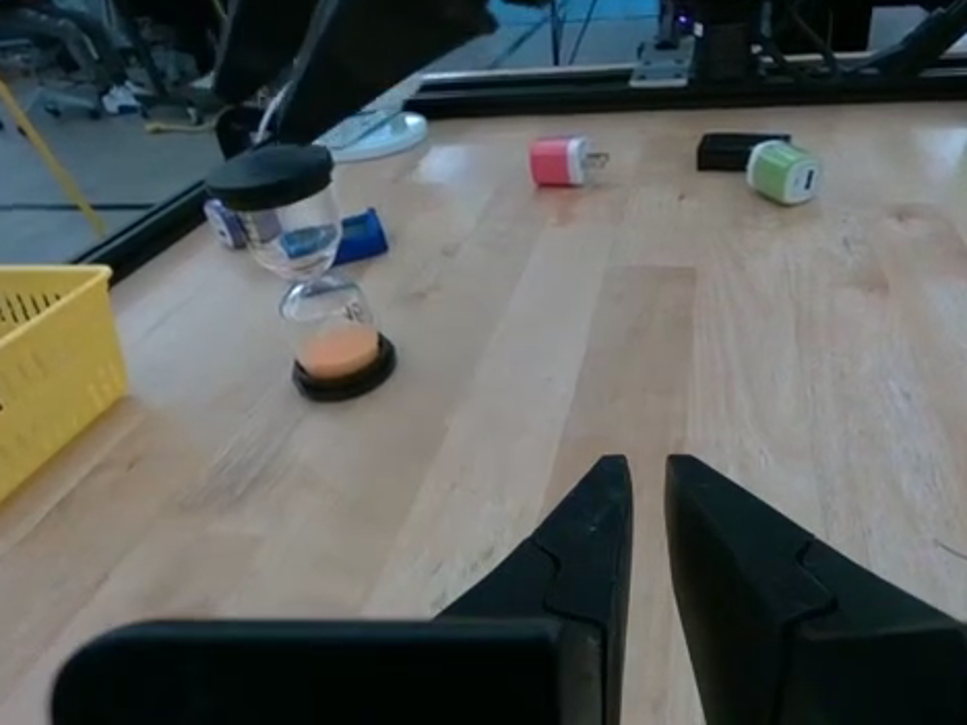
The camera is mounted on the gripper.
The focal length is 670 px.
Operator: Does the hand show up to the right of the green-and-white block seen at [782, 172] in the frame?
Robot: no
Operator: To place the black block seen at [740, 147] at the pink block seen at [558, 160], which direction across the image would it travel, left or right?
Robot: left
